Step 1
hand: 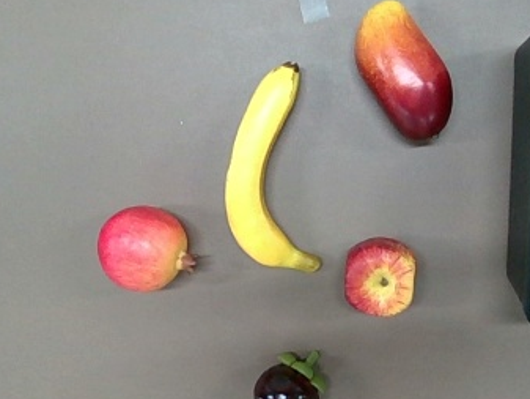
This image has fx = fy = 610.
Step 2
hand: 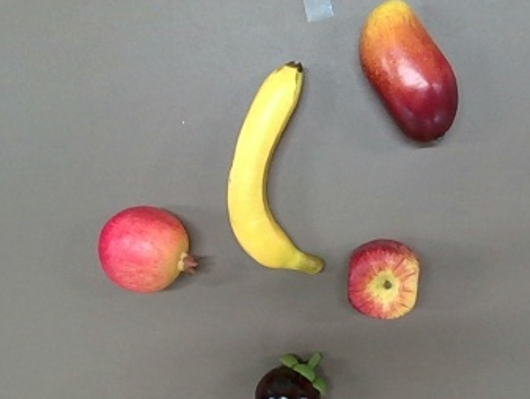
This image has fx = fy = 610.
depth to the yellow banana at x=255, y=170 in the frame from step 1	54.0 centimetres
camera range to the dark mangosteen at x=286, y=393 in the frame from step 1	54.4 centimetres
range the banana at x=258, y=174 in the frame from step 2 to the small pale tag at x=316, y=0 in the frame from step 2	16.1 centimetres
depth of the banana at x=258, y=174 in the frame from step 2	53.5 centimetres
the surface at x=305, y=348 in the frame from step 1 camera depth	59.0 centimetres
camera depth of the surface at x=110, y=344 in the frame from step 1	61.8 centimetres
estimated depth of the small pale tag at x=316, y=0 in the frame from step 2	54.2 centimetres
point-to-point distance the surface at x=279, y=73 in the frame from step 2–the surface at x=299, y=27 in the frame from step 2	5.1 centimetres
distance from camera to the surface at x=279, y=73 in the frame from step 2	53.1 centimetres
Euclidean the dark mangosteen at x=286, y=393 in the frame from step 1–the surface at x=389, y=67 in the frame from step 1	29.8 centimetres
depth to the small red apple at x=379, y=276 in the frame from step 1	50.7 centimetres
